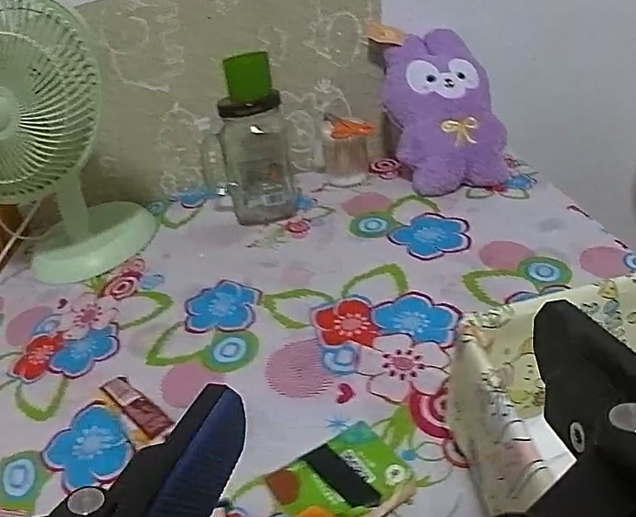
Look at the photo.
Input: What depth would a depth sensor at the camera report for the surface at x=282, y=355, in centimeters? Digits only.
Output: 41.4
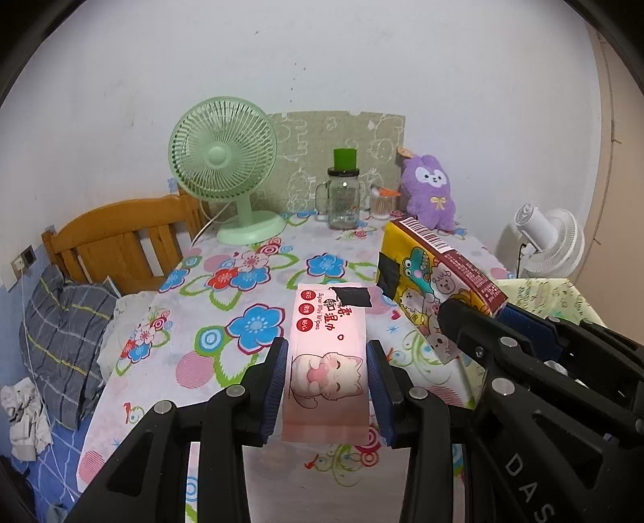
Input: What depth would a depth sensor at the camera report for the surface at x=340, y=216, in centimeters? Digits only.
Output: 54.6
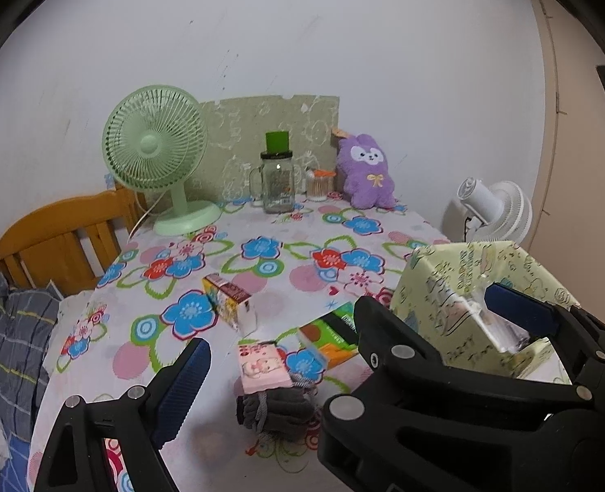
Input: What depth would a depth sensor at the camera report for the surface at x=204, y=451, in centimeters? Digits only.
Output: 14.6
